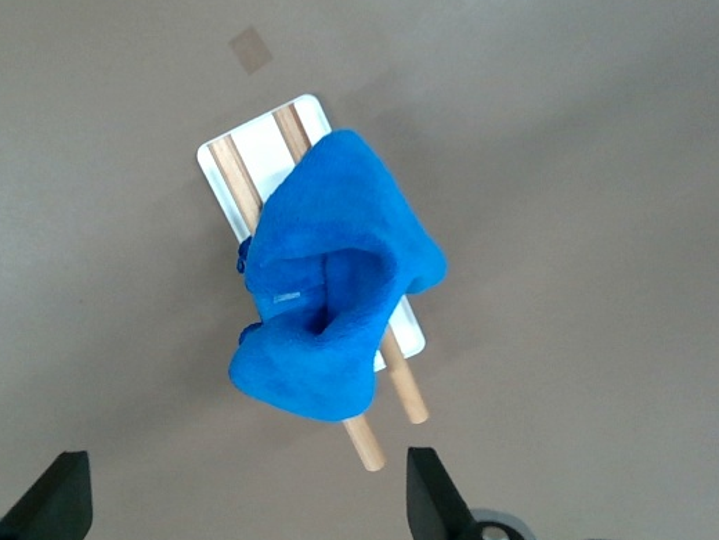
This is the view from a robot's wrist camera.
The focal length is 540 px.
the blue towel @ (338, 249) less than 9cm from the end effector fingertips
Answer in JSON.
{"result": false}
